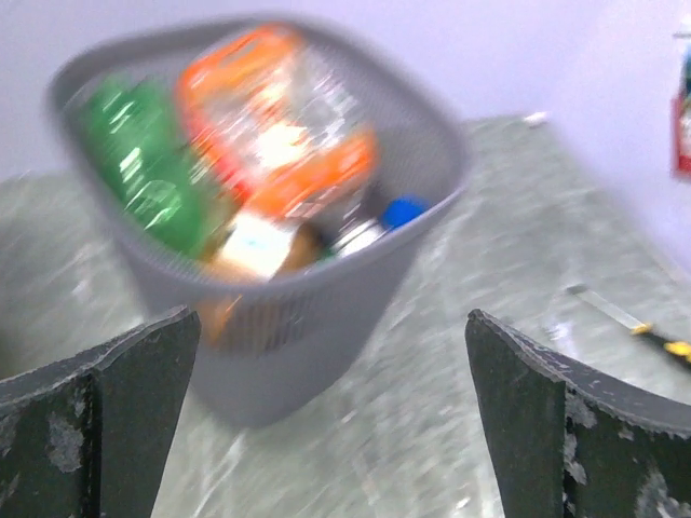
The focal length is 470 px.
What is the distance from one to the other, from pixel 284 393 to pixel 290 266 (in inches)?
4.87

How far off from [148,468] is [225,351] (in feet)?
0.60

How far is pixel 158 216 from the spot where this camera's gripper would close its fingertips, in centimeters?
18.7

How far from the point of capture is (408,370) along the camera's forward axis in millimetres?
544

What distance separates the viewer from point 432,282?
63.0 centimetres

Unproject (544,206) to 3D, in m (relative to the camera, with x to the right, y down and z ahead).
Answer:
(0.331, -0.087, 0.771)

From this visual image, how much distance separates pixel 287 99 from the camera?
361 mm

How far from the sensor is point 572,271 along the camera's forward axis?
2.263 feet

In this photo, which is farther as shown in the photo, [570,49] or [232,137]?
[570,49]

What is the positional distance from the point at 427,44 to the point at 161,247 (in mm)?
607

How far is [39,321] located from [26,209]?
171 millimetres

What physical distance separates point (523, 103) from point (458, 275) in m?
0.48

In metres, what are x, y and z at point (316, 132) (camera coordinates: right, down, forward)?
(-0.022, -0.099, 0.366)

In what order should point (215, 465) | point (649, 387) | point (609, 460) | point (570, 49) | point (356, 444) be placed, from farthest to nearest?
point (570, 49) → point (649, 387) → point (356, 444) → point (215, 465) → point (609, 460)

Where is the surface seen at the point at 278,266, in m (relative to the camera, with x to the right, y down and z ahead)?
(-0.050, 0.005, 0.344)

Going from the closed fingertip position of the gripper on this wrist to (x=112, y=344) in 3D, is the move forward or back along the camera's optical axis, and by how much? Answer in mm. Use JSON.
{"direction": "back", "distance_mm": 42}

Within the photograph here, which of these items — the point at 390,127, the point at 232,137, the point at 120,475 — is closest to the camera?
the point at 120,475

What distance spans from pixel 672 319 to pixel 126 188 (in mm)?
727

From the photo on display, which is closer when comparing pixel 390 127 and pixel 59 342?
pixel 390 127

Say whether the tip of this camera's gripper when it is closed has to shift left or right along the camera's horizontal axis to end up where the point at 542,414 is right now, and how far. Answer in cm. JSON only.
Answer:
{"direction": "right", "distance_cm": 4.3}

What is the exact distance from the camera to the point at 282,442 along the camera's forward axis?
470 millimetres

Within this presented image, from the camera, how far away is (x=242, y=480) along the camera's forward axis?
443mm

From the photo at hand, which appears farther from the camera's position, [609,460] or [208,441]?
[208,441]

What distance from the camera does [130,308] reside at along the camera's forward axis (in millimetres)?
532

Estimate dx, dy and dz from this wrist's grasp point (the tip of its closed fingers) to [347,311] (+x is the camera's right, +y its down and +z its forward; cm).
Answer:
(0.6, 1.8, 17.3)

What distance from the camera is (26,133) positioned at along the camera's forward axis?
0.60 metres

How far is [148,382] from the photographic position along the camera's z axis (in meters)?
0.11
